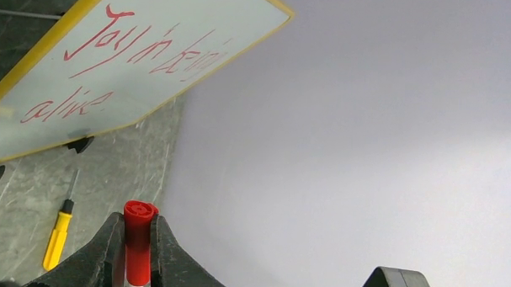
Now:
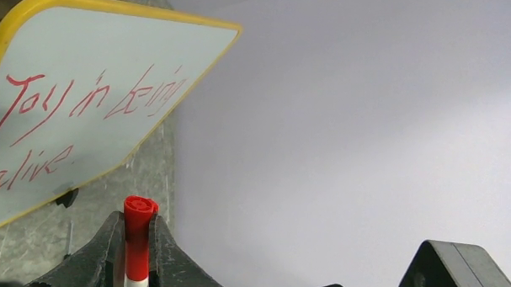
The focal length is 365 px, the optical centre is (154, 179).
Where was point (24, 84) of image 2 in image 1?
[115, 18]
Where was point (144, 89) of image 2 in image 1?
[193, 53]
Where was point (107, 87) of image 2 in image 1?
[169, 42]
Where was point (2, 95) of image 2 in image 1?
[93, 23]
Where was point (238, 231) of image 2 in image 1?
[224, 212]
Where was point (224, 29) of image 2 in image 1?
[281, 11]
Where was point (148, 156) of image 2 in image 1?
[157, 121]
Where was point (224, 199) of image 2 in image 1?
[217, 179]
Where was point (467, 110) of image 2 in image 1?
[464, 146]
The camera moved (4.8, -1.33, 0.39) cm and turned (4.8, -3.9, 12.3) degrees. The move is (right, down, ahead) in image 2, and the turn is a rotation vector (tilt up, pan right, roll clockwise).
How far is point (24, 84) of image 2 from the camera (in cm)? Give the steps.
Match in image 1: (115, 18)
Lens distortion: small
With the camera's turn undone = (115, 18) rotated by (-4.8, 3.9, -12.3) degrees = (112, 63)
Shift in x = 112 - 24 = 88 px
Pixels from centre = 112 - 154 = -42 px
Depth = (focal length * move right - pixels from centre * move ahead) / shift = (365 * 4.8 - (-42) * 0.39) / 88 = (1752 - (-16.38)) / 88 = 1768.38 / 88 = 20.1 cm
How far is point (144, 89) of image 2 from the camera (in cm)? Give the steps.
Match in image 1: (193, 53)
Lens distortion: small
With the camera's turn undone = (193, 53) rotated by (-4.8, 3.9, -12.3) degrees = (193, 77)
Shift in x = 193 - 144 = 49 px
Pixels from centre = 193 - 154 = 39 px
Depth = (focal length * move right - pixels from centre * move ahead) / shift = (365 * 4.8 - 39 * 0.39) / 49 = (1752 - 15.21) / 49 = 1736.79 / 49 = 35.4 cm
